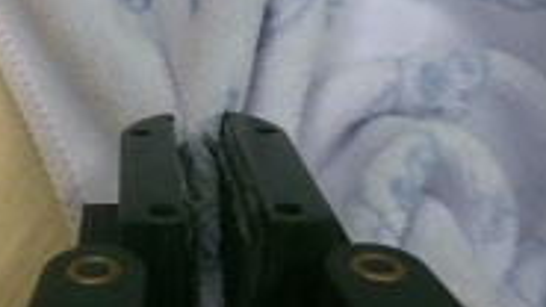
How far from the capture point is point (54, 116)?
11.7cm

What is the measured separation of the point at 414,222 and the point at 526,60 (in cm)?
5.1

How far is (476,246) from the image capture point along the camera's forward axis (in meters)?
0.14

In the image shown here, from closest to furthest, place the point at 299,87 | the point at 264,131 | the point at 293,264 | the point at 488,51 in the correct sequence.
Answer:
1. the point at 293,264
2. the point at 264,131
3. the point at 299,87
4. the point at 488,51

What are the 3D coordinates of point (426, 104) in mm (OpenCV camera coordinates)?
(32, -10, 146)

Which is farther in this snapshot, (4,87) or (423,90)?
(423,90)

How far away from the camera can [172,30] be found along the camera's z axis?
5.35 inches

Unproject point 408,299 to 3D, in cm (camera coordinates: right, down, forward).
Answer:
(1.5, 1.6, 7.4)

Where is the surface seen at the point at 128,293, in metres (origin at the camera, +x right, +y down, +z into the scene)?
(-0.016, 0.016, 0.070)

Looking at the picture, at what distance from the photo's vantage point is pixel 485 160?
0.14 metres

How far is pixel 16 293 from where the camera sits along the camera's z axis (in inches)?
4.62

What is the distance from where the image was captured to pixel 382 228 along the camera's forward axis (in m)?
0.13

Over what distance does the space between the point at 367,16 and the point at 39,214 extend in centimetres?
8.6

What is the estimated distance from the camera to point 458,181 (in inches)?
5.43

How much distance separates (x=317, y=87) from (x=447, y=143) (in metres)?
0.03

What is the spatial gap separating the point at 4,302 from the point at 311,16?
0.288 feet

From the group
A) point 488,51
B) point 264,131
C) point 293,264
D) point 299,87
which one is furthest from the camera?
point 488,51

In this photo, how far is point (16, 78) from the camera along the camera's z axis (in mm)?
120

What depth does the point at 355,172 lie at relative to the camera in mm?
136

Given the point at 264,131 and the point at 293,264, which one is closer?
the point at 293,264

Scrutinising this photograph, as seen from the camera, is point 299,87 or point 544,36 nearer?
point 299,87

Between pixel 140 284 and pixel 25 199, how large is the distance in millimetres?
62

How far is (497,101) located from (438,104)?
0.044ft
